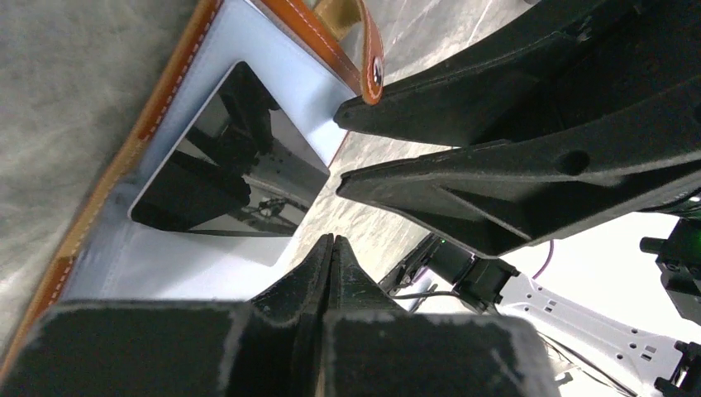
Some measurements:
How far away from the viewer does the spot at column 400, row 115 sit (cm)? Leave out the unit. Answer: 15.6
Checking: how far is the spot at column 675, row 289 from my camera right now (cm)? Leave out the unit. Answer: 20.4
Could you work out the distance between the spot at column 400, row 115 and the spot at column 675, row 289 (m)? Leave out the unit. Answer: 0.195
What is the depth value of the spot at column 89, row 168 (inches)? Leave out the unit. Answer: 3.8
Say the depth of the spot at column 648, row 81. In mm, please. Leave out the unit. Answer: 117
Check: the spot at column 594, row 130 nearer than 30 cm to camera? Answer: Yep.
